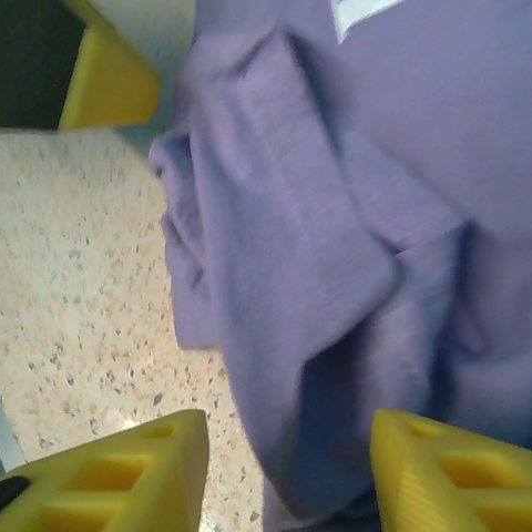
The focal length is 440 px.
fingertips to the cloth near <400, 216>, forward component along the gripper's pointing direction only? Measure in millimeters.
69 millimeters
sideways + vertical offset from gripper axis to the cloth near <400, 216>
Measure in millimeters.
Right 37 millimeters, then up 24 millimeters
